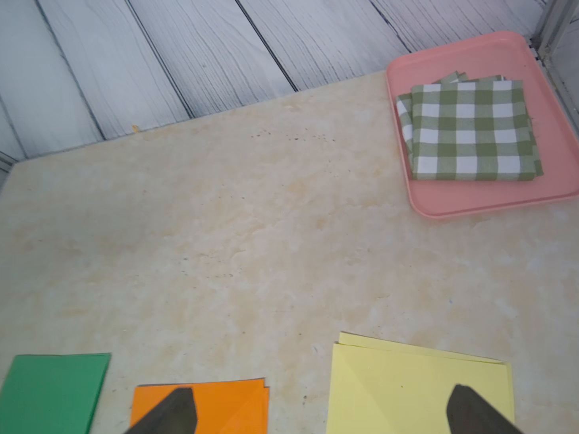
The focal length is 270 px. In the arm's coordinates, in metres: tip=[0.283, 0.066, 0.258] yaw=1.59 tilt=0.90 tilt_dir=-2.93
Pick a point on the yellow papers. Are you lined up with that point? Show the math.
Yellow papers: at (394, 400)
Going straight down, the gripper lands at: (373, 373)
Offset right in the picture ≈ 0.022 m
Offset up in the picture ≈ -0.025 m
Picture right, in the arm's axes = (cos(yaw), sin(yaw)) = (cos(1.59), sin(1.59)) = (-0.019, 1.000)
Picture up, in the arm's axes = (-sin(yaw), cos(yaw)) = (-1.000, -0.019)
Move = offset right · picture right + offset up · picture up = 0.022 · (-0.019, 1.000) + (-0.025) · (-1.000, -0.019) = (0.025, 0.022) m
Target = tip + move = (0.283, 0.066) + (0.025, 0.022) = (0.308, 0.088) m
Distance to move = √(0.025² + 0.022²) = 0.033 m
Lined up (within 0.02 m)? 0.033 ≥ 0.02, so no
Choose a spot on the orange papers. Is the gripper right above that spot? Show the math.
Orange papers: at (233, 417)
Going straight down, the gripper lands at: (373, 373)
Offset right in the picture ≈ -0.173 m
Offset up in the picture ≈ -0.048 m
Picture right, in the arm's axes = (cos(yaw), sin(yaw)) = (cos(1.59), sin(1.59)) = (-0.019, 1.000)
Picture up, in the arm's axes = (-sin(yaw), cos(yaw)) = (-1.000, -0.019)
Move = offset right · picture right + offset up · picture up = -0.173 · (-0.019, 1.000) + (-0.048) · (-1.000, -0.019) = (0.051, -0.172) m
Target = tip + move = (0.283, 0.066) + (0.051, -0.172) = (0.334, -0.106) m
Distance to move = √(0.051² + (-0.172)²) = 0.179 m
Lined up (within 0.02 m)? 0.179 ≥ 0.02, so no
